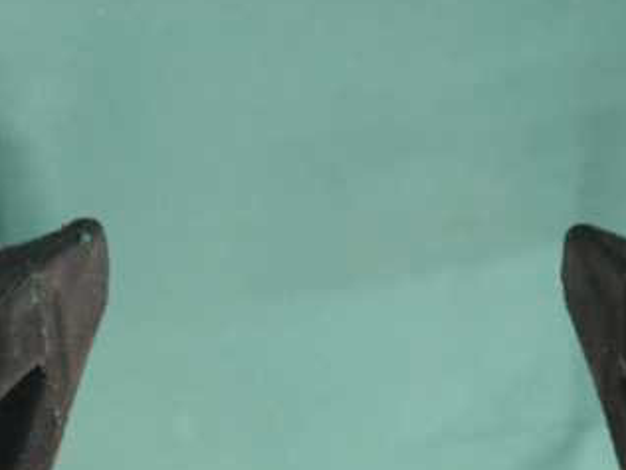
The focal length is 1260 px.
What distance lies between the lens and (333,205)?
0.409 meters

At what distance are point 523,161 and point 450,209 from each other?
2.9 centimetres

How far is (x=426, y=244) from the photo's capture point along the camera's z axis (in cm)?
42.1

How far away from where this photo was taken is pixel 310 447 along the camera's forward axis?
448mm

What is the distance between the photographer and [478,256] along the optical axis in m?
0.426

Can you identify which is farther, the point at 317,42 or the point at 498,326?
the point at 498,326

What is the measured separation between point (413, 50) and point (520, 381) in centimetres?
13.1

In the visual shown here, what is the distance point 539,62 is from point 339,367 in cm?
12.4

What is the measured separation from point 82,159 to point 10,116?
25 mm

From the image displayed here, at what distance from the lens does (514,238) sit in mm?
424

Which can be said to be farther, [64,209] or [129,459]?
[129,459]

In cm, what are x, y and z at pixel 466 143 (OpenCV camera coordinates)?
(5.0, -2.9, 40.7)

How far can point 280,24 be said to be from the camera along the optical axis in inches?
15.02

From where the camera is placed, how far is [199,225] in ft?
1.331

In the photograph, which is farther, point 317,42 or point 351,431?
point 351,431

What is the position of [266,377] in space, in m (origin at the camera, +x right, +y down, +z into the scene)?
(-0.016, 0.049, 0.433)

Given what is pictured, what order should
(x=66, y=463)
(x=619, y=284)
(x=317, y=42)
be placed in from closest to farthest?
(x=619, y=284), (x=317, y=42), (x=66, y=463)

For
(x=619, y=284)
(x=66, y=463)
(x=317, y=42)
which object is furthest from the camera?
(x=66, y=463)

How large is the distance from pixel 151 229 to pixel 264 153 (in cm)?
4.4

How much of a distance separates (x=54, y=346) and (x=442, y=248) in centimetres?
28.7

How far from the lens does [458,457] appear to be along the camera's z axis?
1.507 ft

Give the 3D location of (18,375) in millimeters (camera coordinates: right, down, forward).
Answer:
(-31, 15, 134)

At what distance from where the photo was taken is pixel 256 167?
0.400m
